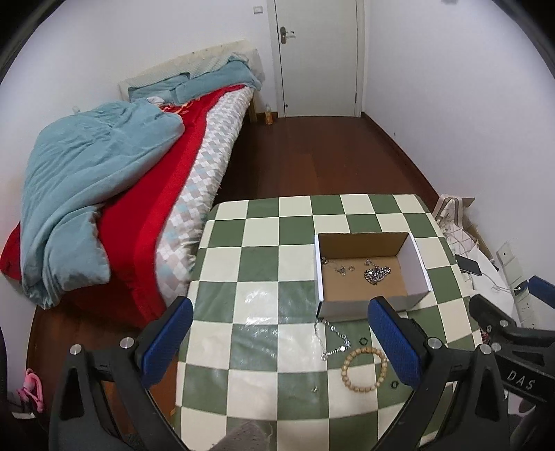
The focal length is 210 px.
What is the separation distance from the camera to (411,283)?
0.320 meters

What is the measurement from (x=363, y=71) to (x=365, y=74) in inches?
1.52

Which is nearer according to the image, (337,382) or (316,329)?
(337,382)

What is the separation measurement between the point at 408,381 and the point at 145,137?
0.860 metres

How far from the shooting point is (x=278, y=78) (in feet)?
5.721

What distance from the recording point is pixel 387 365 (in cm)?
26.0

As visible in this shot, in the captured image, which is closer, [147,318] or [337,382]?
[337,382]

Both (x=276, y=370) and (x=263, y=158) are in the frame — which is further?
(x=263, y=158)

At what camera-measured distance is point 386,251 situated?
14.84 inches

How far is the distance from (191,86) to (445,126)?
197.0cm

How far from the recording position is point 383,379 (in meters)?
0.244

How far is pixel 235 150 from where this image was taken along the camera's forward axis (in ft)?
5.423

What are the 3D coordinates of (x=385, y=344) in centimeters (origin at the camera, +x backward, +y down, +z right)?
(-8.3, 5.2, 5.1)

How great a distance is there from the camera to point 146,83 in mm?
1503

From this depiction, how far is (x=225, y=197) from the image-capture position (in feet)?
4.122

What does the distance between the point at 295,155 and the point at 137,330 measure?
4.944ft

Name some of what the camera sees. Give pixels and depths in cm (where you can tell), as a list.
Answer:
- silver necklace (338, 335)
- open cardboard box (411, 258): 32.6 cm
- white door (319, 59): 155.8 cm
- bed (104, 194): 44.9 cm
- wooden bead bracelet (343, 371)
- green-and-cream checkered table (264, 264): 40.4 cm

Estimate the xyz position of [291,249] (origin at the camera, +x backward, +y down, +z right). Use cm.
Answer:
(-42.2, 2.7, 2.4)
